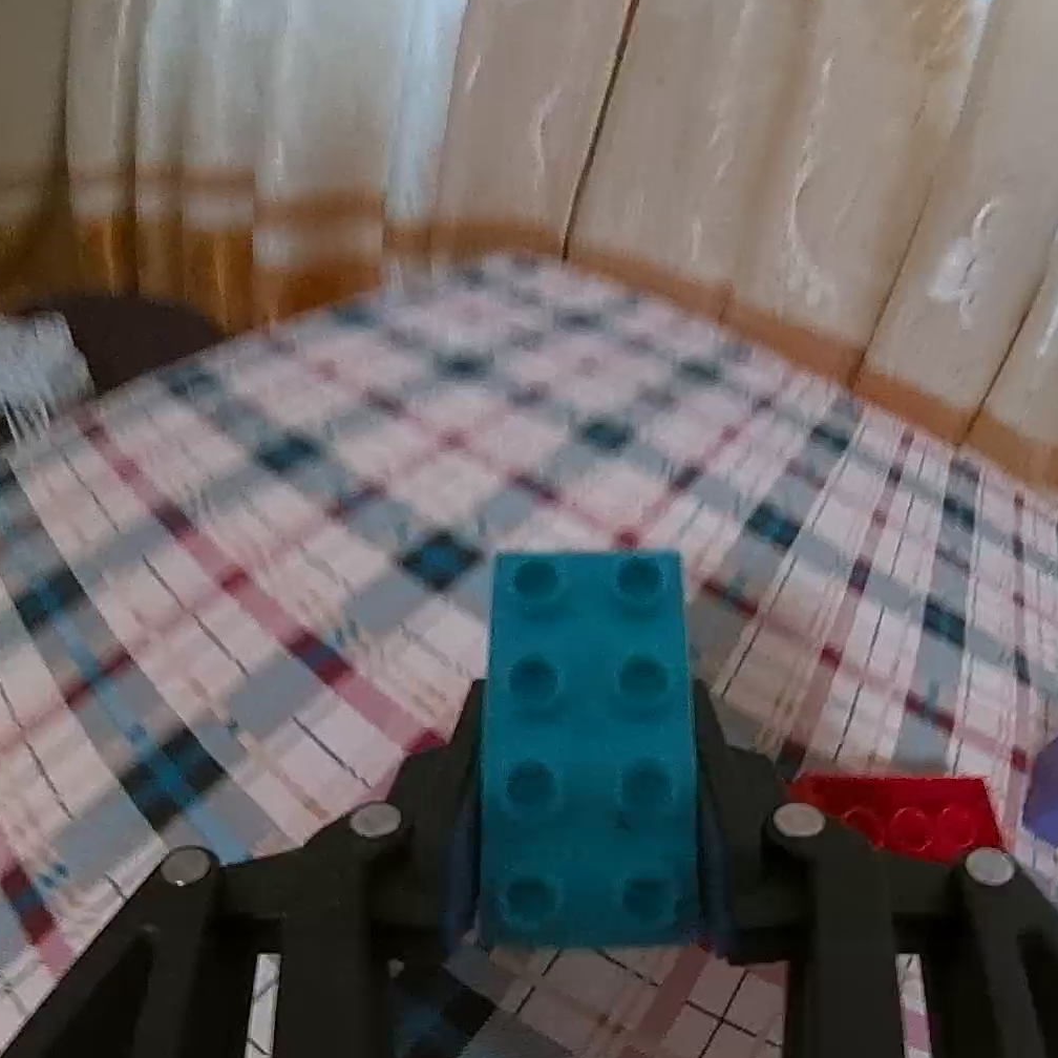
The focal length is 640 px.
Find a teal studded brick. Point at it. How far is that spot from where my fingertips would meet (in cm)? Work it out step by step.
Where the fingertips would meet: at (586, 707), depth ≈ 13.1 cm
Teal studded brick: at (586, 745), depth ≈ 9.4 cm
Forward = object depth - fingertip depth = 9.4 - 13.1 = -3.7 cm
Right of the fingertips ≈ 0.0 cm
Down from the fingertips ≈ -0.3 cm
Total distance = √(forward² + right² + down²) = √((-3.7)² + 0.0² + (-0.3)²) = 3.7 cm
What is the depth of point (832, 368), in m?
0.390
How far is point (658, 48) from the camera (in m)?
0.324
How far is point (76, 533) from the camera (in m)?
0.170
